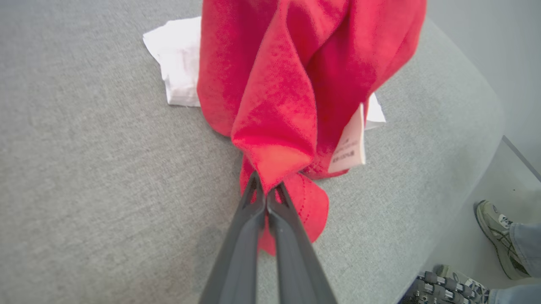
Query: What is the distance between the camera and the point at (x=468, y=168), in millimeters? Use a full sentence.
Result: The z-distance from the camera to the point at (x=468, y=168) is 246mm.
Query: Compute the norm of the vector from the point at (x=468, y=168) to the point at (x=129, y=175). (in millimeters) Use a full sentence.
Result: Measured in 3D, the distance from the point at (x=468, y=168) to the point at (x=129, y=175) is 352mm.
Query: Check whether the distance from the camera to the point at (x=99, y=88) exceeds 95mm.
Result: Yes.
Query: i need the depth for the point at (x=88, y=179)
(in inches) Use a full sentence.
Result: From where the picture was taken, the point at (x=88, y=179) is about 4.8in away.
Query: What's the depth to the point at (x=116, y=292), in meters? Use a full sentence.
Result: The depth of the point at (x=116, y=292) is 0.108m.
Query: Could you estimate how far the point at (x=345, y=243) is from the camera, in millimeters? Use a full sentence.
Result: From where the picture was taken, the point at (x=345, y=243) is about 162mm away.
